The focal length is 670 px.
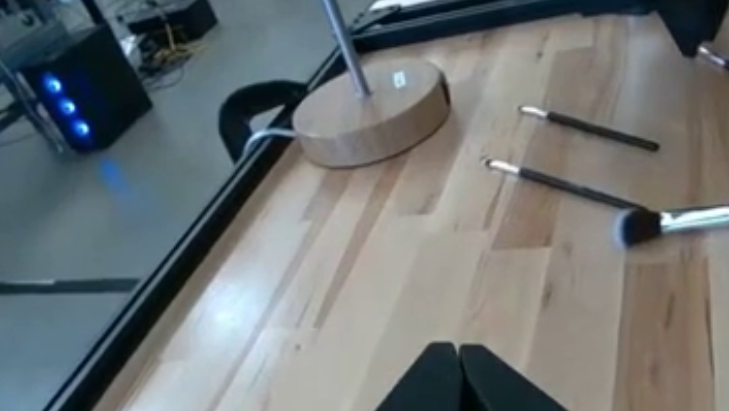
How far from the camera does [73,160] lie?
3548mm

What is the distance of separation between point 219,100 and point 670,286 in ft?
11.15

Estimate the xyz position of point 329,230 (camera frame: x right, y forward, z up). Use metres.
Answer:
(-0.025, 0.507, -0.019)

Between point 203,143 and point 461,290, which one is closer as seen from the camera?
point 461,290

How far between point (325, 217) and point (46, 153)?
3694mm

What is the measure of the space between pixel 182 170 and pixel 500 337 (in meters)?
2.75

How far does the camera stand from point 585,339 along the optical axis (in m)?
0.33

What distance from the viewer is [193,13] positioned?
4553 mm

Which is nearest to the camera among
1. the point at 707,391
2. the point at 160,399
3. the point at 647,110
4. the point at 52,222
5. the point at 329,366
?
the point at 707,391

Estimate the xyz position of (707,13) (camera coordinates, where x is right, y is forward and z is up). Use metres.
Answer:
(0.255, 0.493, 0.142)

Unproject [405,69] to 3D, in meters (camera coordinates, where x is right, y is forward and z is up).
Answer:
(0.039, 0.631, 0.125)

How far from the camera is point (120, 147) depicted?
3.46 metres

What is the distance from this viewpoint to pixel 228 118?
0.69 metres

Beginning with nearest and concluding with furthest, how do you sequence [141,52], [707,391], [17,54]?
1. [707,391]
2. [17,54]
3. [141,52]

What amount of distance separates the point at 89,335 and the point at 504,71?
187.3 centimetres

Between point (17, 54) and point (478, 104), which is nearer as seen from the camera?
point (478, 104)

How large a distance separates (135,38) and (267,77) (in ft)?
4.24

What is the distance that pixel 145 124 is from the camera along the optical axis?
11.854ft

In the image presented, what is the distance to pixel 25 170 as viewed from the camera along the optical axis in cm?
367.0

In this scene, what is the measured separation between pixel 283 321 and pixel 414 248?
0.10m

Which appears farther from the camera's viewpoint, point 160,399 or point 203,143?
point 203,143

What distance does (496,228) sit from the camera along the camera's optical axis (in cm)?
43.7

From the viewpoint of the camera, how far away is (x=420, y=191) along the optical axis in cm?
51.0
